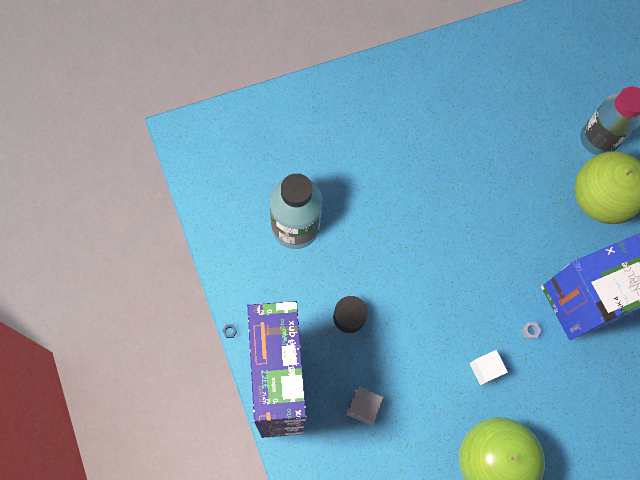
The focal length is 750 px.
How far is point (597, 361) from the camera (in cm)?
78.4
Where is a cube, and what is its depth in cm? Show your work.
Pixel: (364, 405)
Edge pixels: (359, 419), (370, 391)
Size in pixels = √((370 − 359)² + (419 − 391)²) = 30 px
Physical size ≈ 2.9 cm
Distance = focal length × physical size ÷ size in pixels = 750 × 2.9 ÷ 30 = 72.5 cm
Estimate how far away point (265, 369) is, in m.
0.584
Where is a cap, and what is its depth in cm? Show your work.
Pixel: (350, 314)
Edge pixels: (350, 296), (350, 332)
Size in pixels = 332 − 296 = 36 px
Physical size ≈ 3.7 cm
Distance = focal length × physical size ÷ size in pixels = 750 × 3.7 ÷ 36 = 77.1 cm
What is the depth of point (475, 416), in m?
0.761
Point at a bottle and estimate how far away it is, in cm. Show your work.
Pixel: (295, 211)
Edge pixels: (270, 211), (321, 211)
Size in pixels = 321 − 270 = 51 px
Physical size ≈ 5.0 cm
Distance = focal length × physical size ÷ size in pixels = 750 × 5.0 ÷ 51 = 73.5 cm
